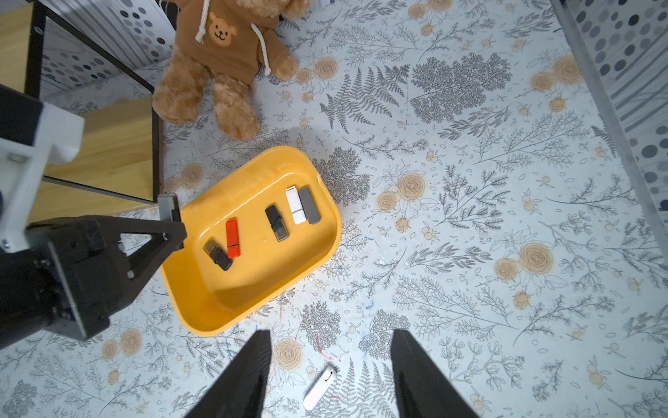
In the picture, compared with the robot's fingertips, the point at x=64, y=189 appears higher.
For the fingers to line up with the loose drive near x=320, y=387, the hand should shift 16 mm to the left.
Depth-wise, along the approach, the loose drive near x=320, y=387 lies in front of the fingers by 120 mm.
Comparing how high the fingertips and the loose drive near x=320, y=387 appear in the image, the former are higher.
